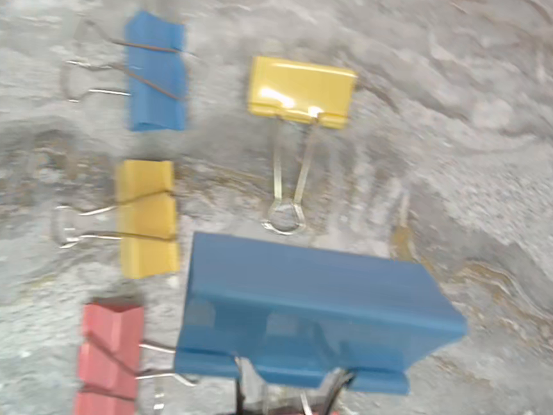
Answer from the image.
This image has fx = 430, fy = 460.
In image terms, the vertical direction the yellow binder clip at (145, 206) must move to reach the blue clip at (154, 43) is up.
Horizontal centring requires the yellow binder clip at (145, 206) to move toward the right.
